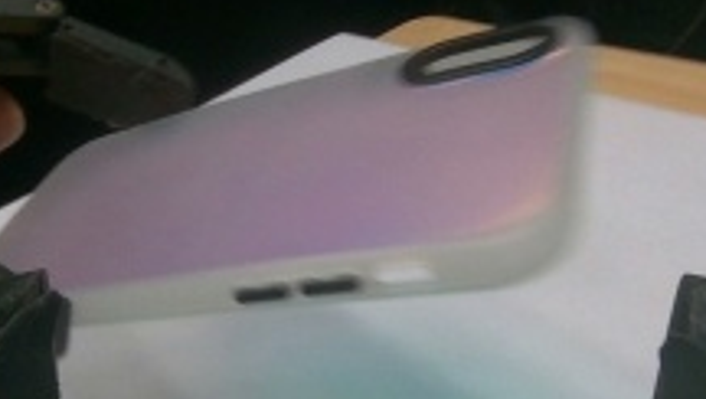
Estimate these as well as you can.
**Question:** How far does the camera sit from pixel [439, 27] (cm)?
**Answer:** 65.6

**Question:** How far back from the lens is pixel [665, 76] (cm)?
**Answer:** 51.3

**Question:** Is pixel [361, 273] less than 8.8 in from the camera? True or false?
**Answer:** True

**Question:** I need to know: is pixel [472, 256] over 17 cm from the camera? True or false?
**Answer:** False

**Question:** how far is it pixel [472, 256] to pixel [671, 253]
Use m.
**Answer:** 0.253

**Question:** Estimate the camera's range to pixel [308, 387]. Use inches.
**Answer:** 11.9

